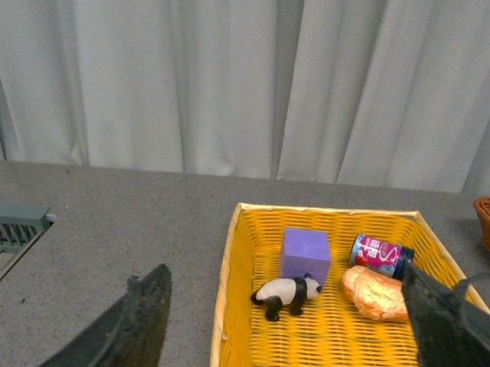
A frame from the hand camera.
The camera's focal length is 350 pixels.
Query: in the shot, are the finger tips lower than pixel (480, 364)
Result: No.
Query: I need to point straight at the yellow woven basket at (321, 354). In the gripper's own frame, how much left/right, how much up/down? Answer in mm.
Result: Right: 69 mm, then down: 266 mm.
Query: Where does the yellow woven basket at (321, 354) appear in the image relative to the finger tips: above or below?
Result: Below.
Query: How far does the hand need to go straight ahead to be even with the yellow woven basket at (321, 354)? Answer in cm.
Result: 17.6 cm.
